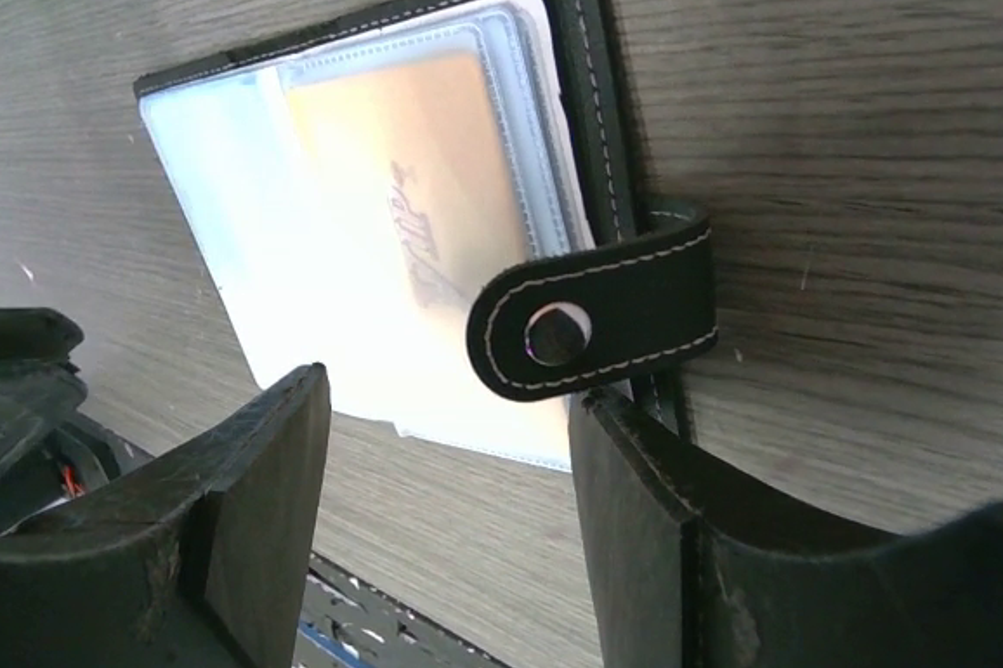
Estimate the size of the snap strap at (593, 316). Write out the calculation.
Physical span ≈ 3.8 cm
Edges: (475, 371), (711, 262)
Apparent span = √((711 - 475)² + (371 - 262)²) = 260 px
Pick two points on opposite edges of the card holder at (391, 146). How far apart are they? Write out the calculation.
Physical span ≈ 10.2 cm
Edges: (370, 9), (523, 459)
Apparent span = √((523 - 370)² + (459 - 9)²) = 475 px
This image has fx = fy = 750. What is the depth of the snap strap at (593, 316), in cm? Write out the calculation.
Depth = focal length · physical span / apparent span = 750 · 3.8 / 260 = 11.0 cm
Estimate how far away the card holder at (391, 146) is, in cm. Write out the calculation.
Depth = focal length · physical span / apparent span = 750 · 10.2 / 475 = 16.1 cm
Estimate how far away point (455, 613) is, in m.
0.248
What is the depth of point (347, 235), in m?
0.172
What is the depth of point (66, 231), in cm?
32.5
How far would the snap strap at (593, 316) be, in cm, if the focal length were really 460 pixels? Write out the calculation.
Depth = focal length · physical span / apparent span = 460 · 3.8 / 260 = 6.7 cm
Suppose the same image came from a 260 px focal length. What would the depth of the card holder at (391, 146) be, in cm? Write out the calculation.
Depth = focal length · physical span / apparent span = 260 · 10.2 / 475 = 5.6 cm
